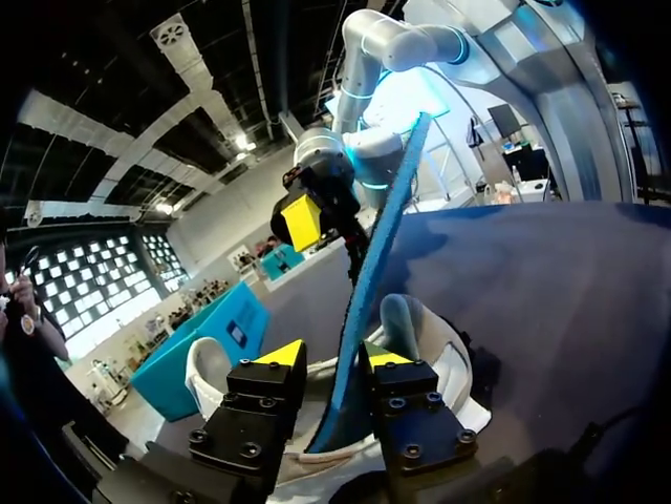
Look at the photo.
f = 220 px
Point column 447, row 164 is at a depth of 2821 millimetres.
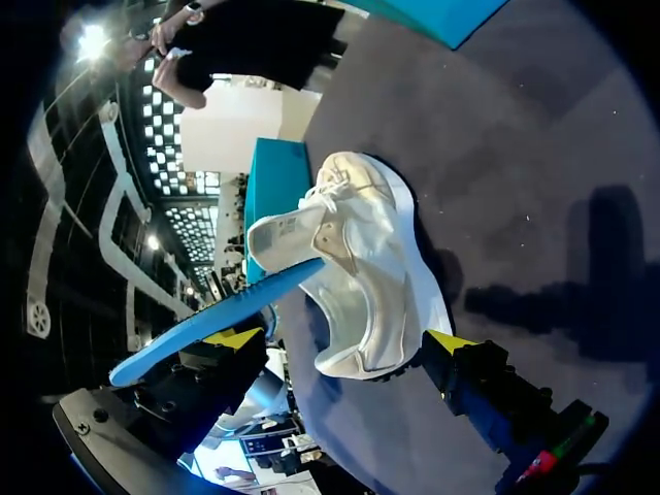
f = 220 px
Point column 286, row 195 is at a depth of 458 millimetres.
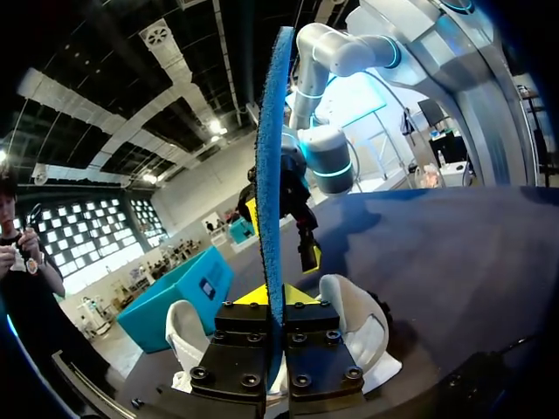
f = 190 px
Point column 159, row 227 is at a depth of 7332 millimetres.
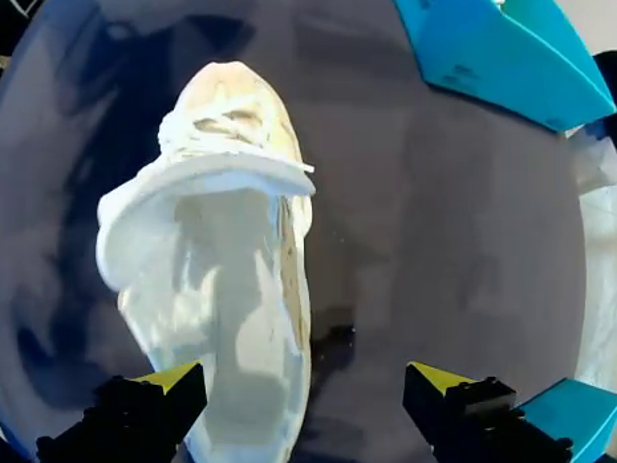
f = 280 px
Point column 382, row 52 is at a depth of 264 millimetres.
